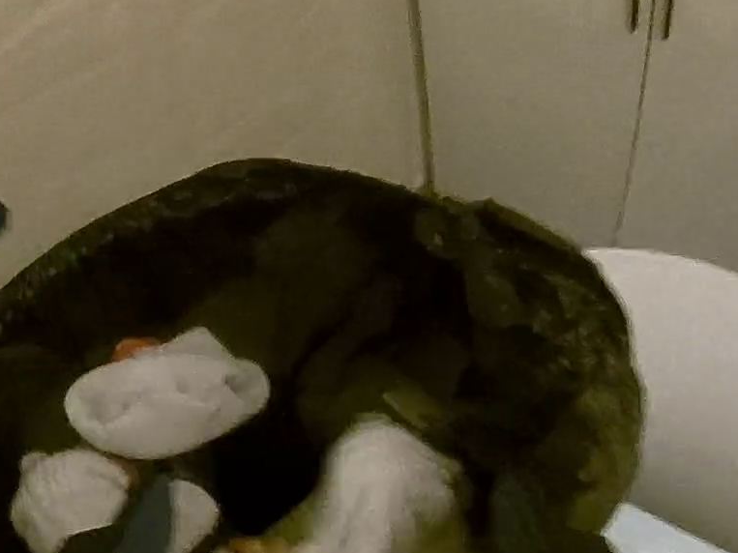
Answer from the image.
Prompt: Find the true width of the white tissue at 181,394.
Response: 4.5 cm

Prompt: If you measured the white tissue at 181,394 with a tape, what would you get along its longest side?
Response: 8.0 cm

